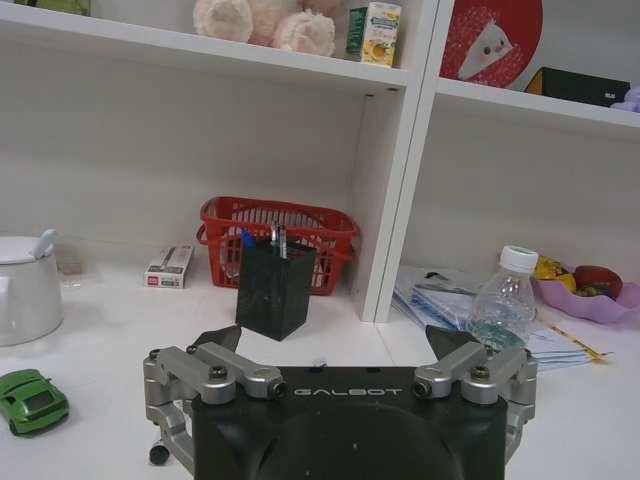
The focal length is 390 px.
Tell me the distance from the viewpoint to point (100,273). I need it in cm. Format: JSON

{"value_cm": 59.6}

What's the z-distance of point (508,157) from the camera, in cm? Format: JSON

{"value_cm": 76.2}

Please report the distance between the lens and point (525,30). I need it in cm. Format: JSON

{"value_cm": 62.0}

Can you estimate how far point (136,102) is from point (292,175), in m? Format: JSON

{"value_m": 0.293}

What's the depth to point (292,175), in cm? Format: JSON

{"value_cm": 72.8}

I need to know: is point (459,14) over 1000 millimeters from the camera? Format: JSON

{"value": false}

